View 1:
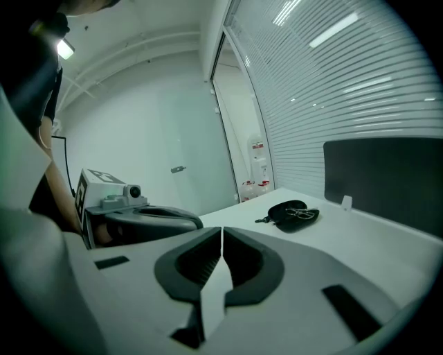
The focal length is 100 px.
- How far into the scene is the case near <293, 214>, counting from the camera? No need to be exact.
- The depth is 0.3 m.
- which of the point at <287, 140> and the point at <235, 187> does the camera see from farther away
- The point at <235, 187> is deeper.
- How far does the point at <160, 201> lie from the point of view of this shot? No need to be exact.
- Roughly 1.4 m from the viewpoint.
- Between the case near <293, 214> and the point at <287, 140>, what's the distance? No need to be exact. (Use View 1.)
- They're about 0.4 m apart.
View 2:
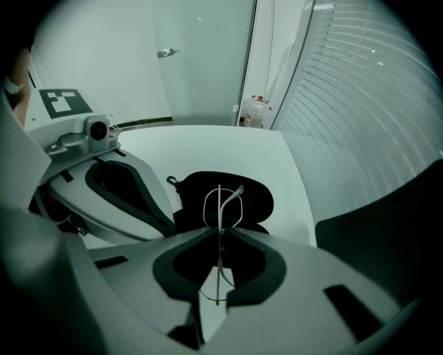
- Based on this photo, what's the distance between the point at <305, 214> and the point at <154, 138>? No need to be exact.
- They're about 0.4 m apart.
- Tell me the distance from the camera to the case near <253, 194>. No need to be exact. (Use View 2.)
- Roughly 0.2 m from the viewpoint.
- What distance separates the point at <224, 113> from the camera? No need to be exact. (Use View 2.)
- About 1.2 m from the camera.
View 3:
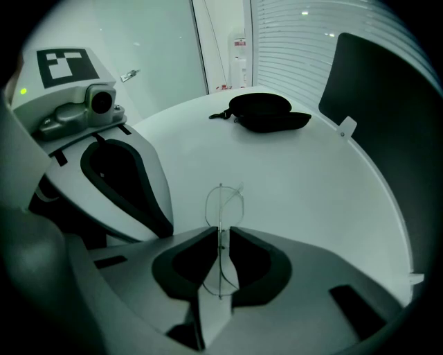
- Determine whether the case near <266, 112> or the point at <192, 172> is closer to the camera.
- The point at <192, 172> is closer to the camera.
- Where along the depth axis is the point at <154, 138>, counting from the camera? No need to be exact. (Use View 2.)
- 0.3 m from the camera.
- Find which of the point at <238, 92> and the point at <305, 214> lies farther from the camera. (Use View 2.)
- It would be the point at <238, 92>.
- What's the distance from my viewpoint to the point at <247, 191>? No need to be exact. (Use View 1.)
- Looks like 1.7 m.
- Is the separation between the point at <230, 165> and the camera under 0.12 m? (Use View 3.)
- no
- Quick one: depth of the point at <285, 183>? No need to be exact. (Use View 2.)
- About 0.2 m from the camera.
